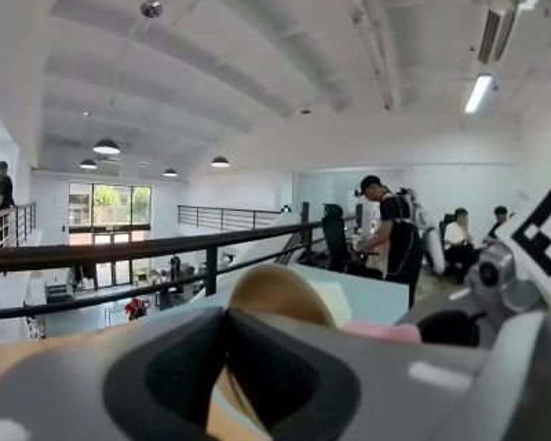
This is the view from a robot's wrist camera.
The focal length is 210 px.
> Give the depth of point (113, 188) relative to the camera.
5.84 m
> Which one is closer up, point (212, 54) or point (146, 97)?
Point (212, 54)
> Depth comparison between point (210, 277) and point (163, 135): which is farther?
Point (163, 135)
> Estimate the distance between the camera and point (237, 66).
3.50 m
> At what distance from the camera does point (59, 36) appear?
1.37 m
